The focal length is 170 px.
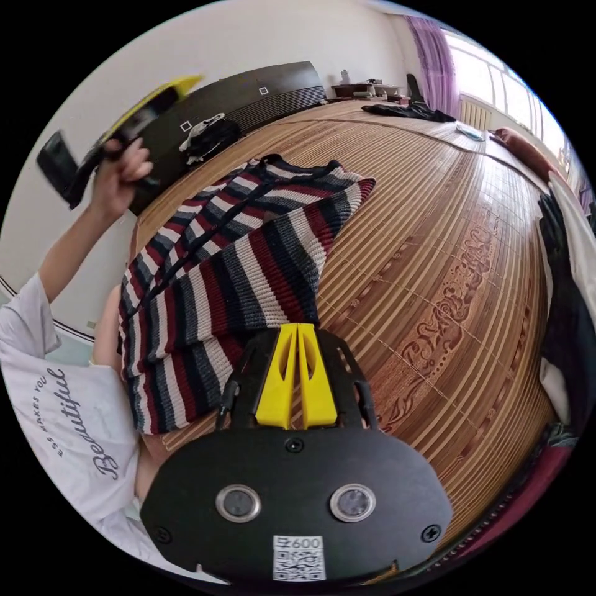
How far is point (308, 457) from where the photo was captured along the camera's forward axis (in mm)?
40

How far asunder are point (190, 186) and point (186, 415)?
3.228 ft

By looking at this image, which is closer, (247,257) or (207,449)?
(207,449)

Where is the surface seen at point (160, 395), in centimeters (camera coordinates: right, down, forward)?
(-24.4, 16.2, 23.4)

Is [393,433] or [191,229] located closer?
[393,433]

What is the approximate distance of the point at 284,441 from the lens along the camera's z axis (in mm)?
45

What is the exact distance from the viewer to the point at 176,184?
2.802 feet

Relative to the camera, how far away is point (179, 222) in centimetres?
46.9

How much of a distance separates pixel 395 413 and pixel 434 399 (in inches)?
1.63

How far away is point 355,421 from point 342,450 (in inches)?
0.64

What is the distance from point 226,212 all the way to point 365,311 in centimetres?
41.2

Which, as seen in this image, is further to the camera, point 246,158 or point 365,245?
point 246,158

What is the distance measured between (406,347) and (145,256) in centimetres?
74.5

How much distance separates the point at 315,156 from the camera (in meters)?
0.41

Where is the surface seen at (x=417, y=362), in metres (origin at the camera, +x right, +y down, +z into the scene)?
(0.120, 0.055, 0.141)

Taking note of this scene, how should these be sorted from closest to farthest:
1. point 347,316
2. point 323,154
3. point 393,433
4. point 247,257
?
point 393,433 → point 347,316 → point 247,257 → point 323,154

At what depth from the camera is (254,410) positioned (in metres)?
0.06

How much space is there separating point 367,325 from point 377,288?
0.05m

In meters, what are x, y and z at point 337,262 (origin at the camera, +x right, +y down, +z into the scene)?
(0.063, -0.064, 0.251)

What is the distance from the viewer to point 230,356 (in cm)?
22.8

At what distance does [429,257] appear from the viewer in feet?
0.61

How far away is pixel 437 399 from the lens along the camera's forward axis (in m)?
0.12

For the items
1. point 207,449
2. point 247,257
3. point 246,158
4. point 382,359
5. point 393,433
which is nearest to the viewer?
point 207,449
